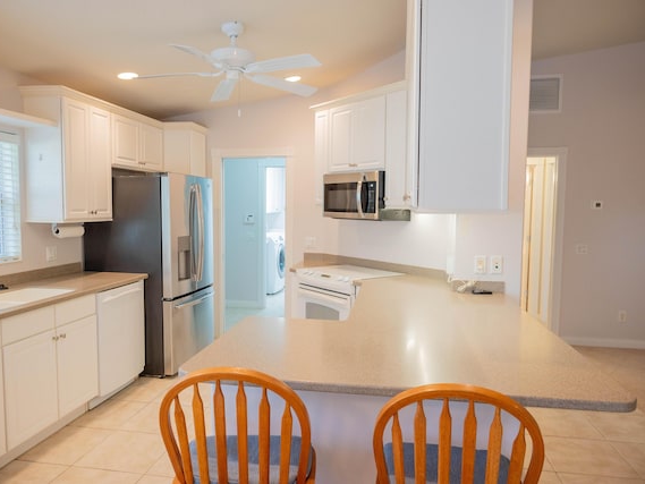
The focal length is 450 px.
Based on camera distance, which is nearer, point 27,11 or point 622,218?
point 27,11

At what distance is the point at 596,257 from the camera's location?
471 cm

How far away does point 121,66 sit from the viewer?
3.22 metres

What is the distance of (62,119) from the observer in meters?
3.16

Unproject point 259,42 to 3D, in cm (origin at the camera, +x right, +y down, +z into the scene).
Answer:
(-43, -136, 305)

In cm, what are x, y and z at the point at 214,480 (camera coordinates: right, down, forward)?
(-30, 67, 126)

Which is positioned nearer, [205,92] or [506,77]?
[506,77]

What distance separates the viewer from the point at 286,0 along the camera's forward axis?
8.03 ft

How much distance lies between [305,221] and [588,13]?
2930mm

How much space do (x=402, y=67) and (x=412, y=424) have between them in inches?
121

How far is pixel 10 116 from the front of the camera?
2.75m

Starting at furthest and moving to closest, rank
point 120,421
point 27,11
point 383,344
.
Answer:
point 120,421 → point 27,11 → point 383,344

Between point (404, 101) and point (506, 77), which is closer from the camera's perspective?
point (506, 77)

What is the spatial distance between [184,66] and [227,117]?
1406 millimetres

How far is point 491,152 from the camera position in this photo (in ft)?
6.27

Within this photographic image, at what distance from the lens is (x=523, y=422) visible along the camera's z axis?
107cm

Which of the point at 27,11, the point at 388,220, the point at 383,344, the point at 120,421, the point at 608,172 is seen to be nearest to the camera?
the point at 383,344

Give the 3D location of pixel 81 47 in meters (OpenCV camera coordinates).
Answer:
(-1.53, -1.24, 2.81)

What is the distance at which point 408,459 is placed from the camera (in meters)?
1.35

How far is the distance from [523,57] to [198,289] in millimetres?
3133

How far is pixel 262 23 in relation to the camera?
2.72 metres

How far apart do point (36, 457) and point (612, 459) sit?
11.0 feet

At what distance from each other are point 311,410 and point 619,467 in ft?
6.86
